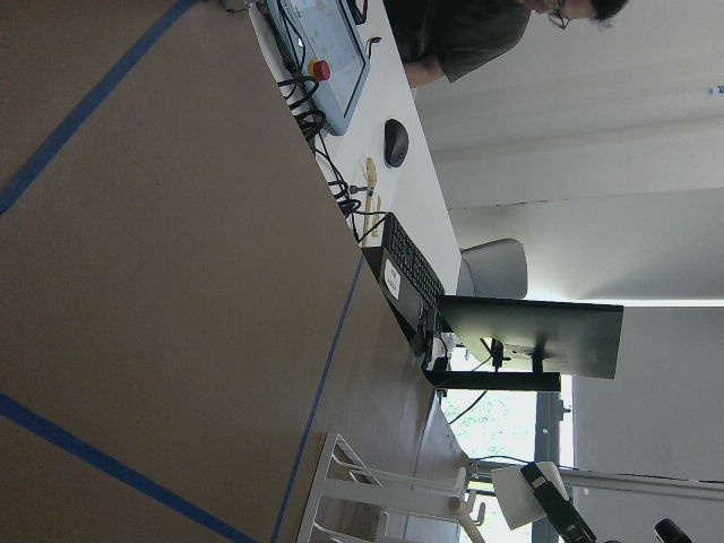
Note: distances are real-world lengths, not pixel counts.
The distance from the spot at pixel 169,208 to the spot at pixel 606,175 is 84.5 inches.
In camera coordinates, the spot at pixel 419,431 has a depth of 38.0 inches.
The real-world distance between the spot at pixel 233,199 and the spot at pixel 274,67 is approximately 13.4 inches.
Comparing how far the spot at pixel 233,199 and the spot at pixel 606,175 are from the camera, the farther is the spot at pixel 606,175.
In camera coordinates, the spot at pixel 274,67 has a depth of 29.3 inches.
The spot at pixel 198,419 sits 17.2 inches from the camera.
